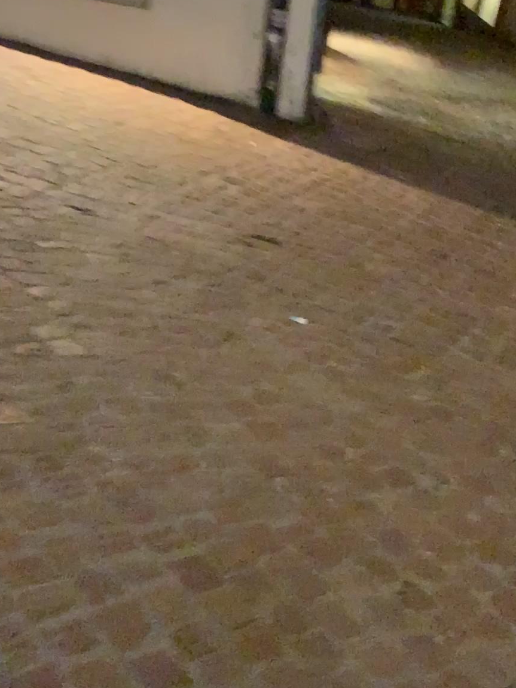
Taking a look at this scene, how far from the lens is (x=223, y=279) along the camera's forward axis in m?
3.42

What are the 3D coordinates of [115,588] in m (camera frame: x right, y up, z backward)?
(-0.28, -0.48, -1.88)

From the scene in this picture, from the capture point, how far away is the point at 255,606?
1924 millimetres

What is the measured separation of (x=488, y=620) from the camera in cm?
204

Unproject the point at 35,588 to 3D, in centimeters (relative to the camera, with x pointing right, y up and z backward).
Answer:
(-42, -46, -183)

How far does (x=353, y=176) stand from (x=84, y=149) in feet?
4.25

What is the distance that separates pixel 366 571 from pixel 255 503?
0.31 m

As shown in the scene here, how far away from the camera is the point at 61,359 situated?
8.72 ft

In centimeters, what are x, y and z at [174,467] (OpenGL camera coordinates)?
(-20, -30, -231)

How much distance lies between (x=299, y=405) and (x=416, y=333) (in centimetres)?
79

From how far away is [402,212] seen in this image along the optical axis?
4387mm

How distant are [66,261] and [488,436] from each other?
1512 mm

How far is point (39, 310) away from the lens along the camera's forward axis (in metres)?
2.90

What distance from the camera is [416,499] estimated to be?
241 centimetres

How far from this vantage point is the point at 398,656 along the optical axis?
1883 millimetres

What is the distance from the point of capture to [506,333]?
11.4 ft
